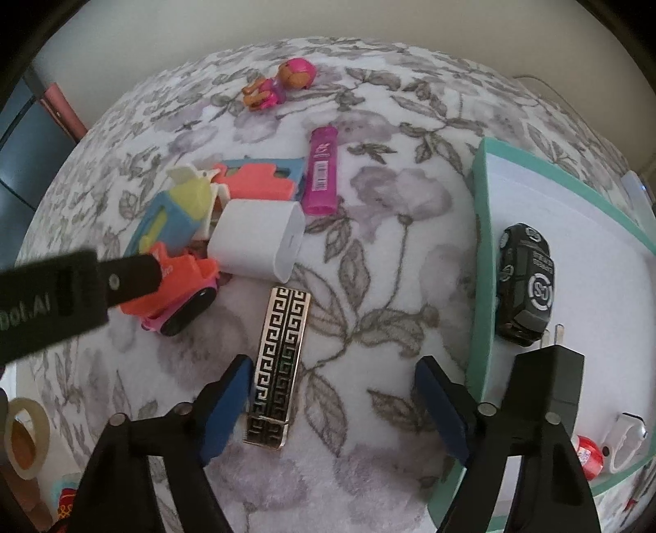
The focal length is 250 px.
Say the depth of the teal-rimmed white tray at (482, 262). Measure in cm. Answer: Roughly 11.8 cm
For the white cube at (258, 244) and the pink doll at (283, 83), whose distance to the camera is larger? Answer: The pink doll
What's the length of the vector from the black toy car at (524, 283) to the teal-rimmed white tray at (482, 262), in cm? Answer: Roughly 2.7 cm
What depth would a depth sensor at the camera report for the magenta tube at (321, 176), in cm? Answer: Roughly 14.9 cm
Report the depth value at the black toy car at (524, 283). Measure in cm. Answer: Roughly 9.8 cm
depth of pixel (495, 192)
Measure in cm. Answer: Roughly 14.5 cm
